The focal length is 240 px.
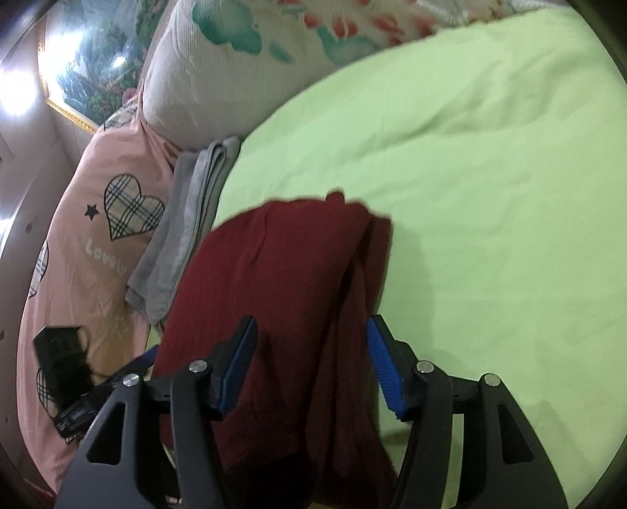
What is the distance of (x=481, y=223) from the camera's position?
0.419 ft

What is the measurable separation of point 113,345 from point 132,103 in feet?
2.537

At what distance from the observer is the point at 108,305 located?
44.8 cm

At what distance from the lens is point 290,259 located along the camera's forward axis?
154mm

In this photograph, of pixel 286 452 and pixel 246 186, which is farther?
pixel 246 186

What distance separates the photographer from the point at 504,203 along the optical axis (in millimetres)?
119

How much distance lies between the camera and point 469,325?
112 mm

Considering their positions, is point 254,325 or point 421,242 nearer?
point 254,325

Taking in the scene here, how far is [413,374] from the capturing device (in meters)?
0.074

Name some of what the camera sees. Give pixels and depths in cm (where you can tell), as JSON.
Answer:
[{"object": "folded grey cloth", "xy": [184, 235], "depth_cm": 47.9}, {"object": "pink quilt", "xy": [78, 274]}]

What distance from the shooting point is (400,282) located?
0.156 metres

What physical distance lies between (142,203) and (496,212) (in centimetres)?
76.1

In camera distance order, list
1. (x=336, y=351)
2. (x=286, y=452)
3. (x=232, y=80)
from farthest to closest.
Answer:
(x=232, y=80) → (x=336, y=351) → (x=286, y=452)

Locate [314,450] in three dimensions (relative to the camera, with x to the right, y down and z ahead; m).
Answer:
(0.003, 0.102, 0.098)

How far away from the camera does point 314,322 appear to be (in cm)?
13.0

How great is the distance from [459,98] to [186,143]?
2.210ft

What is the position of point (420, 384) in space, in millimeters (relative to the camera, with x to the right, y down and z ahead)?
(39, 44, 69)

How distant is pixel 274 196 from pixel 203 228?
0.243 m
